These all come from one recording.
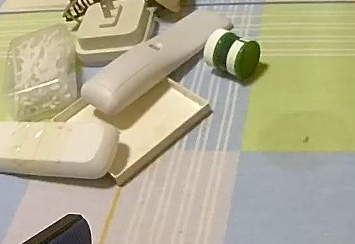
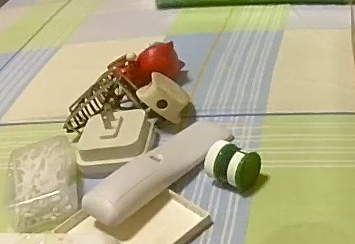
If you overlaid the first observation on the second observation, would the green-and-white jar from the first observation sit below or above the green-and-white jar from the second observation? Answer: above
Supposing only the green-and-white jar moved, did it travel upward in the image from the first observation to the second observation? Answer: no
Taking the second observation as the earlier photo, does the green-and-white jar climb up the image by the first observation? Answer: yes
